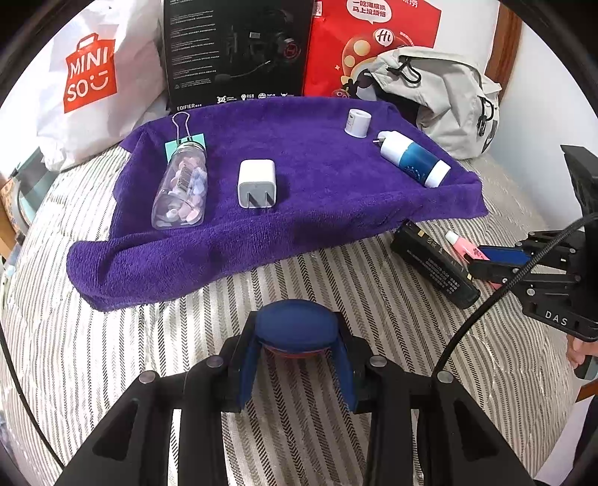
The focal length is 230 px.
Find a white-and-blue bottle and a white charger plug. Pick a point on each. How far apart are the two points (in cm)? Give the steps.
White-and-blue bottle: pixel (413, 159), depth ≈ 19.7 cm
White charger plug: pixel (257, 183), depth ≈ 15.0 cm
Offset in the image plane ≈ 15.5 cm
Depth offset = 19.7 − 15.0 = 4.7 cm
Distance = √(offset in the image plane² + depth offset²) = √(15.5² + 4.7²) = 16.2 cm
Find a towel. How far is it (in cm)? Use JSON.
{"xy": [318, 161], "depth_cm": 21.2}
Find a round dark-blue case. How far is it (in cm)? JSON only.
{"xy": [297, 325], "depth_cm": 9.2}
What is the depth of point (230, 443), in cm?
8.6
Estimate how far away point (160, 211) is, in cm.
13.2
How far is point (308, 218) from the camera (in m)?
0.126
